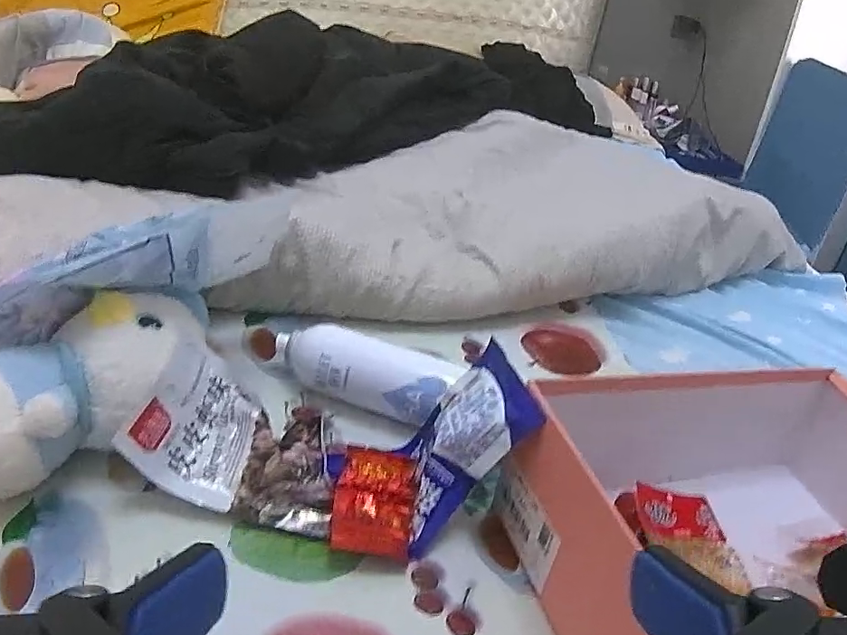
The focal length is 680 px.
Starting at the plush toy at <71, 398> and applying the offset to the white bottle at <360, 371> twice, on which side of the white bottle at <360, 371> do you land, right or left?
right
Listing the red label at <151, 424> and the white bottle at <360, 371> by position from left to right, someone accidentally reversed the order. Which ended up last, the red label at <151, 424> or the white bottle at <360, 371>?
the red label
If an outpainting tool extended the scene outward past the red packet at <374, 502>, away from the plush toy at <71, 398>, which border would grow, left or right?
right
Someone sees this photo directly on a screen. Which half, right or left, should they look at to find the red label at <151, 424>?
left
